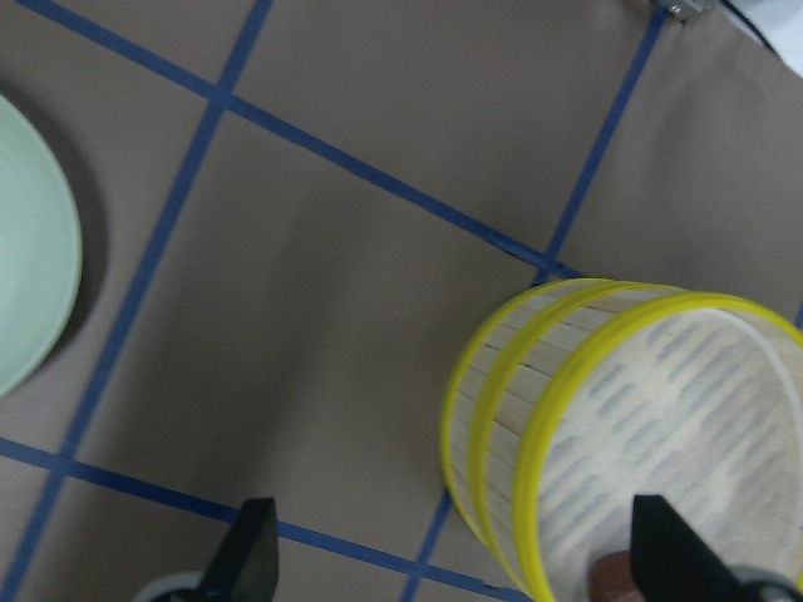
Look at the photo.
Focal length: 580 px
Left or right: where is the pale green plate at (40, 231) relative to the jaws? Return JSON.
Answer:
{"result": "left"}
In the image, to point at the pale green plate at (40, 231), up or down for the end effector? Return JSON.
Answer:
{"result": "up"}
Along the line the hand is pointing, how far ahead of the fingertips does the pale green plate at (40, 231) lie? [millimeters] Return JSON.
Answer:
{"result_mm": 159}
